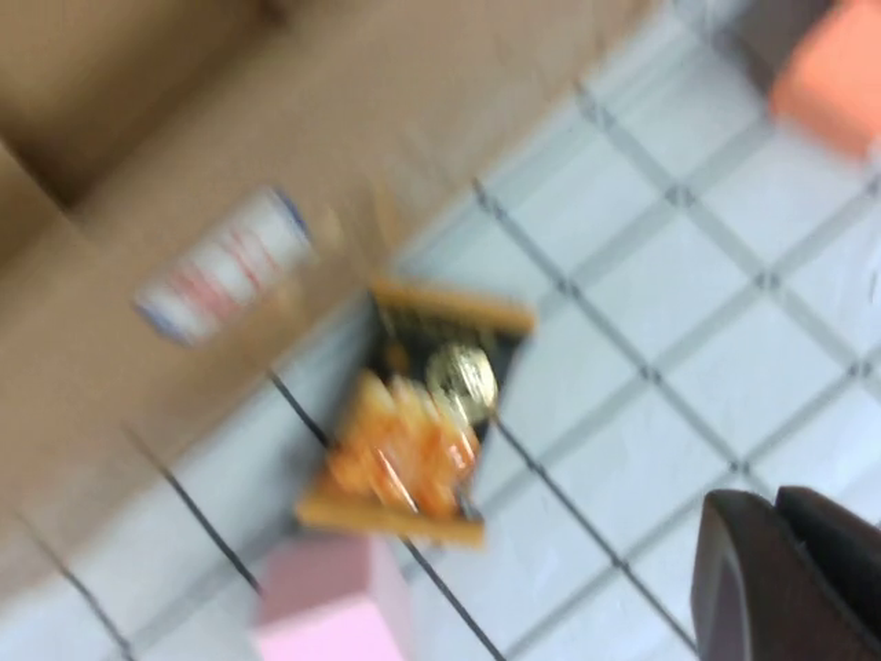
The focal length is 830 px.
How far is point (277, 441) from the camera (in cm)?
29.2
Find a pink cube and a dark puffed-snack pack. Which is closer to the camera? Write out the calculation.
Pink cube: pixel (335, 602), depth ~ 23.4 cm
Dark puffed-snack pack: pixel (405, 453), depth ~ 26.1 cm
Depths: 23.4 < 26.1
Closer: pink cube
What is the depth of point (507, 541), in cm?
27.4
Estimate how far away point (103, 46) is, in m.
0.316
